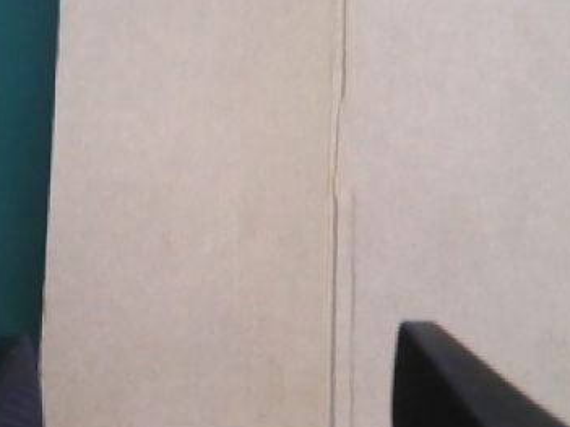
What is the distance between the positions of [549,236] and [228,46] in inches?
5.08

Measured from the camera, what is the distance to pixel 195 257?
0.272 metres

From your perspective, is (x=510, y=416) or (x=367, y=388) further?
(x=367, y=388)

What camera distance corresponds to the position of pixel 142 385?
0.878 feet

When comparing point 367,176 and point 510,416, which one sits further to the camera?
point 367,176

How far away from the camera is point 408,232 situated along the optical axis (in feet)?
0.927

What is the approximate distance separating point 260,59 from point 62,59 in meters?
0.068

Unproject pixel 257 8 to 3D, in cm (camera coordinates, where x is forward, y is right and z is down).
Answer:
(28.0, -1.0, -7.2)

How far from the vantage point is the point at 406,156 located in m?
0.284

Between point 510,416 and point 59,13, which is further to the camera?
point 59,13

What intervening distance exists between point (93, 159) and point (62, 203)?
0.060 feet

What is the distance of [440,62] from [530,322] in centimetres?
9.5

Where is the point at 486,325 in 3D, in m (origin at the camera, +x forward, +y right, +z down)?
(0.285, 0.068, 0.038)

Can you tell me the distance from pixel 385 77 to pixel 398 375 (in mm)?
182

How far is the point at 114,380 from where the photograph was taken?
266 millimetres

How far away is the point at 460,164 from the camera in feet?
0.938

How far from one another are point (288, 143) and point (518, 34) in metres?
0.091

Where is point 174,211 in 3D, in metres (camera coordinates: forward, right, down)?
(0.272, -0.038, -0.001)

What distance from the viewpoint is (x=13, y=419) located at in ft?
0.331

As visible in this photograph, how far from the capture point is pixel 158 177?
271mm

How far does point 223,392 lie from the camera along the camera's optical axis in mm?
272
